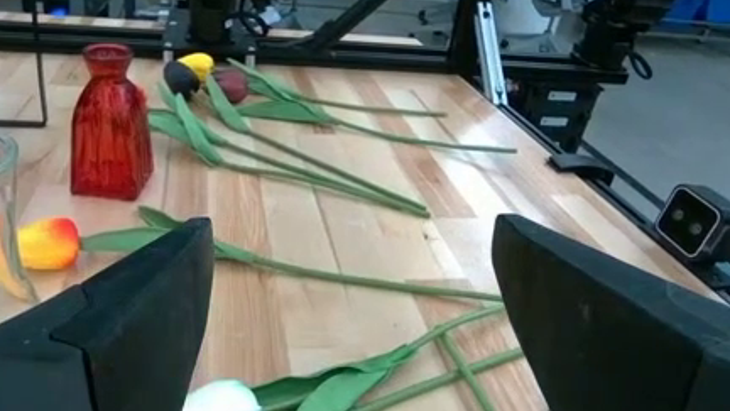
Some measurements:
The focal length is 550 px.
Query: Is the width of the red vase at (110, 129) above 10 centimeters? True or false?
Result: False.
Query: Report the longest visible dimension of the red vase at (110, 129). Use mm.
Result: About 116 millimeters.
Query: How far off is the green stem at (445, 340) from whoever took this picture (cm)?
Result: About 33.4 centimeters.
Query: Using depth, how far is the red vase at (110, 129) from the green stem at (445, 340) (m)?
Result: About 0.277 meters.
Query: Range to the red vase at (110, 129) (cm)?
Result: About 40.9 centimeters.
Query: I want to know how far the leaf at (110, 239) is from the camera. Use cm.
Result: About 37.3 centimeters.
